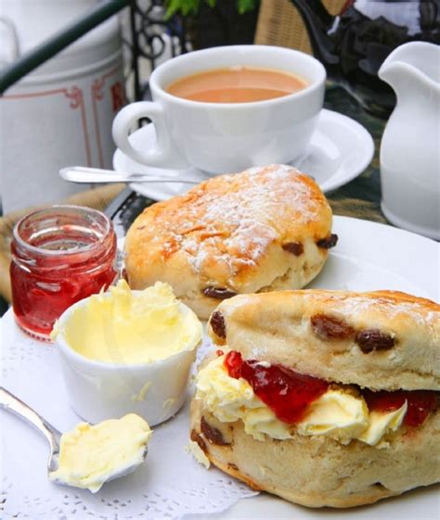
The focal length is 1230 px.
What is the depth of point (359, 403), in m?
0.44
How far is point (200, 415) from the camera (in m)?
0.48
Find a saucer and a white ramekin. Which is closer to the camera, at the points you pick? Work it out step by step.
Saucer: at (317, 161), depth ≈ 69.7 cm
White ramekin: at (123, 382), depth ≈ 49.3 cm
Comparison: 49.3 < 69.7
Answer: white ramekin
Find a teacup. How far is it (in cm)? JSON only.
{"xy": [226, 121], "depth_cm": 64.8}
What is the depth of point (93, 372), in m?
0.49
